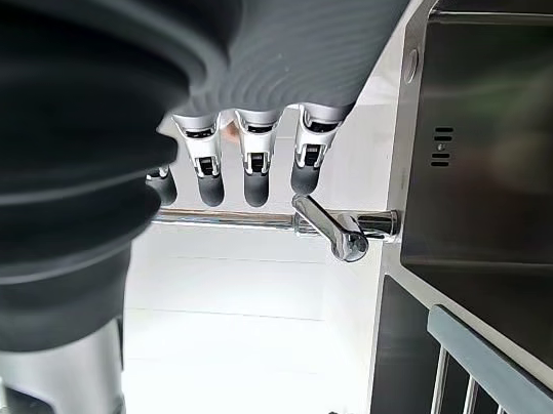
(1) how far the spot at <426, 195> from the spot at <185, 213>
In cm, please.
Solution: 31.4 centimetres.
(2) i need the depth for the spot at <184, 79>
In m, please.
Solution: 0.064 metres.
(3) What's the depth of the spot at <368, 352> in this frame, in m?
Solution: 0.567 metres.
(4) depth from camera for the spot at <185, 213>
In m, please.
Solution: 0.458 metres.
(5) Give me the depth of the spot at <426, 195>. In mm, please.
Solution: 410 millimetres.
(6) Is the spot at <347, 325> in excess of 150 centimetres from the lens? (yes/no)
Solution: No.
